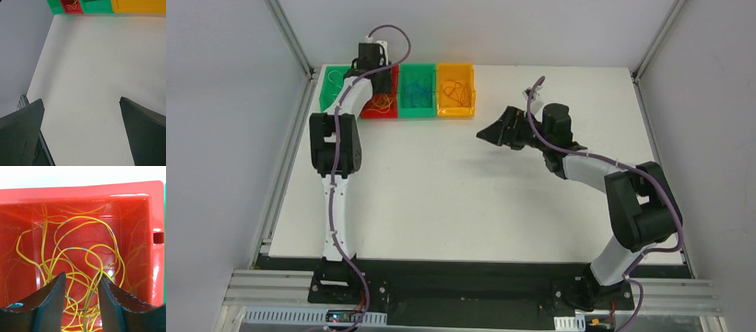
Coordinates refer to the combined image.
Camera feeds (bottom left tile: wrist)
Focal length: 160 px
1. Give the lateral move that would center the gripper on the red bin at (74, 193). [centimetres]
left 0.4
2. Question for the scene: gripper goes 3 cm ahead in its facing direction — is the red bin at (74, 193) still beyond it? True or false?
False.
